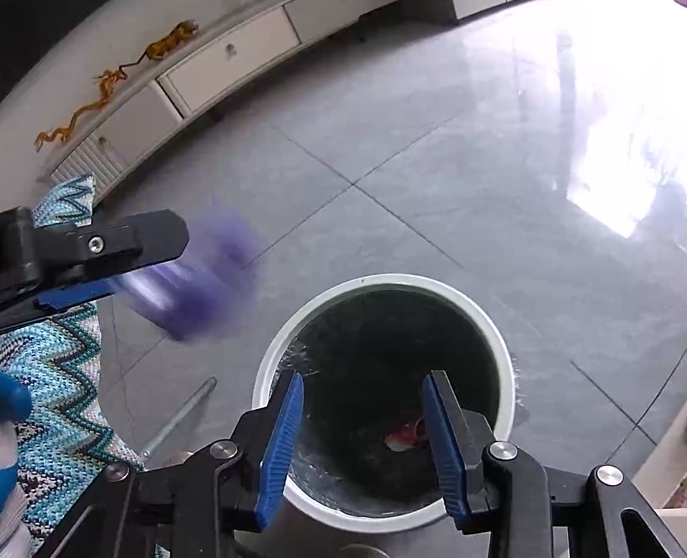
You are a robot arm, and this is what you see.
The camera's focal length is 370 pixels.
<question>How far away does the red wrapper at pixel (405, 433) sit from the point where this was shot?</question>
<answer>0.437 m</answer>
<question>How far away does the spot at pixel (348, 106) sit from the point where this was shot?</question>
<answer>1.129 m</answer>
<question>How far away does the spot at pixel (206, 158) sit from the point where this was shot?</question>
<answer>1.282 m</answer>
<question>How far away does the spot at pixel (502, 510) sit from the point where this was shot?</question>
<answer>0.059 m</answer>
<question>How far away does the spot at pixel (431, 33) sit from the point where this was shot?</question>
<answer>1.323 m</answer>
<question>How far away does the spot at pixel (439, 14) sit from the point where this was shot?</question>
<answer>1.323 m</answer>
